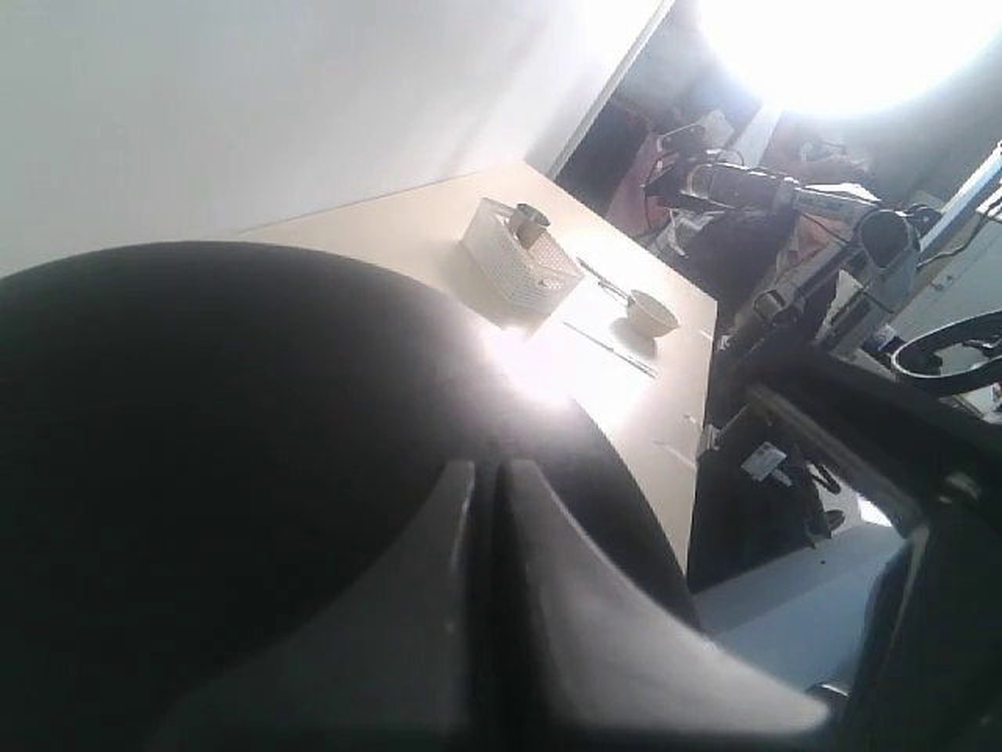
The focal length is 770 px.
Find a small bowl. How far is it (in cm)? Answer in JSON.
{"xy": [652, 312], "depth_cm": 139.8}
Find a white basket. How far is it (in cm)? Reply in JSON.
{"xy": [519, 253], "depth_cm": 117.6}
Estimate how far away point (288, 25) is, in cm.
73.5
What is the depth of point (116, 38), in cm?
57.1
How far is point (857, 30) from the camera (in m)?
2.369
